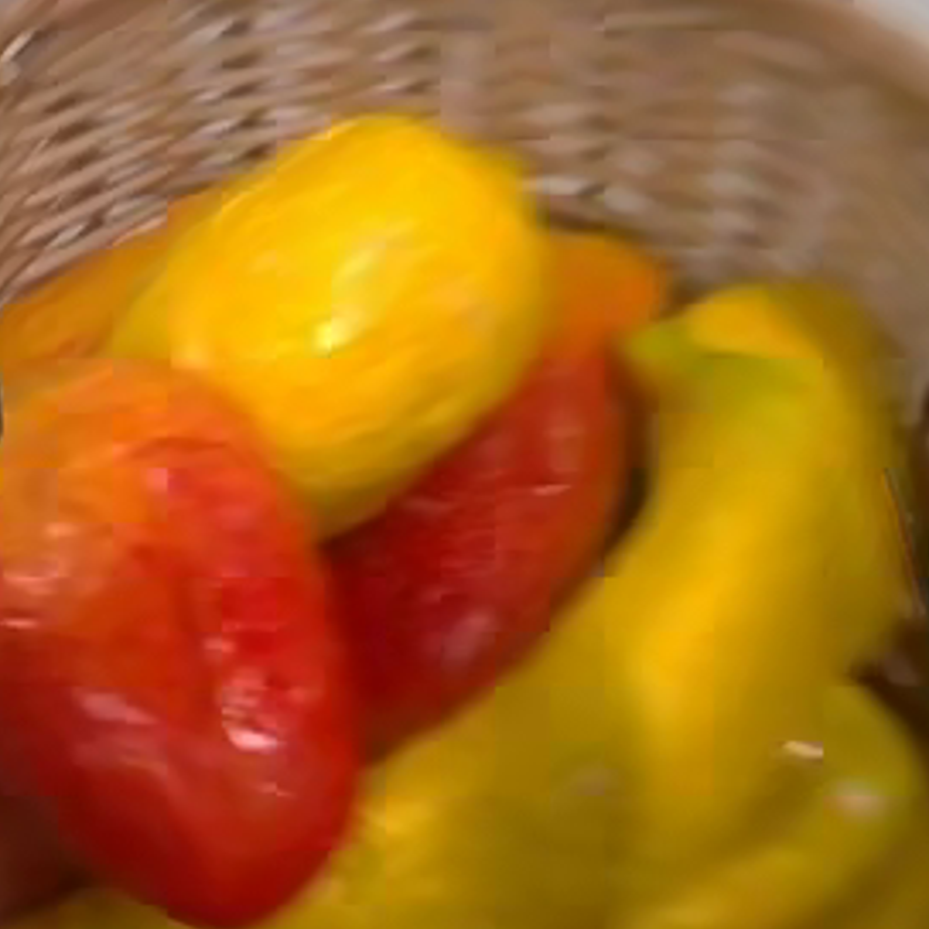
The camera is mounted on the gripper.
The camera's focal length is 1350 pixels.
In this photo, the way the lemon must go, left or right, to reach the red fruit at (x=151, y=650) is left.
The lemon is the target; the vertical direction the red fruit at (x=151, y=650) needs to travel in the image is up.
